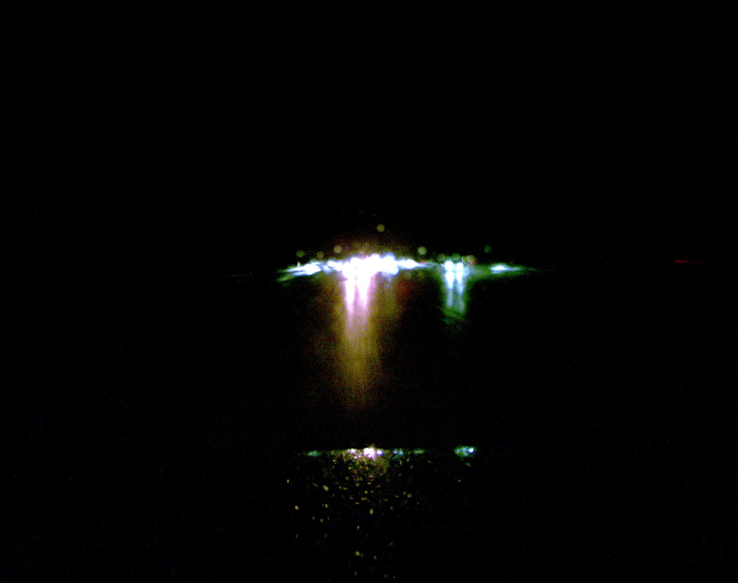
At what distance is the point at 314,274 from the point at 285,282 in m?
9.78

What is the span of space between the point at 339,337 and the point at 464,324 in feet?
10.6

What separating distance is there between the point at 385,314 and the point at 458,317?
219cm

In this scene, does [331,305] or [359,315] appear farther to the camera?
[331,305]

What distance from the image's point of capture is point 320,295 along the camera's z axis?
18152 millimetres

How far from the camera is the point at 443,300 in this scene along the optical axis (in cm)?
1454

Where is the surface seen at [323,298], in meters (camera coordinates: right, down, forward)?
(-2.05, 0.32, 16.42)

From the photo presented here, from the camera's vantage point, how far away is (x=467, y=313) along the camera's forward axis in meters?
10.9

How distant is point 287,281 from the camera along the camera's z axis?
31178 millimetres

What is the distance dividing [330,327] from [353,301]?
5.76m

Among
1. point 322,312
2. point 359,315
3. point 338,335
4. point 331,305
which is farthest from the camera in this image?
point 331,305

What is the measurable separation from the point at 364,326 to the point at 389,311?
2683 mm

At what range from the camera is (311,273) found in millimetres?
39027

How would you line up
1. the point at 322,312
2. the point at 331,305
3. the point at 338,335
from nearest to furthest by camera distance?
the point at 338,335, the point at 322,312, the point at 331,305

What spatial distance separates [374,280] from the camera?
97.6 ft

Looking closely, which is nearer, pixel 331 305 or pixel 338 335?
pixel 338 335

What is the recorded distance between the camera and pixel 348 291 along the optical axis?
1942 cm

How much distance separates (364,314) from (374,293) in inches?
274

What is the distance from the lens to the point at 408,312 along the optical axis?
11.4m

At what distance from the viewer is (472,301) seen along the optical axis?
13567 millimetres

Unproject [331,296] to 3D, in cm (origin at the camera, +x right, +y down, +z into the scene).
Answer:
(-184, 22, 1764)

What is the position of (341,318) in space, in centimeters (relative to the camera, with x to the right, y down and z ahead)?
(-81, 78, 1064)
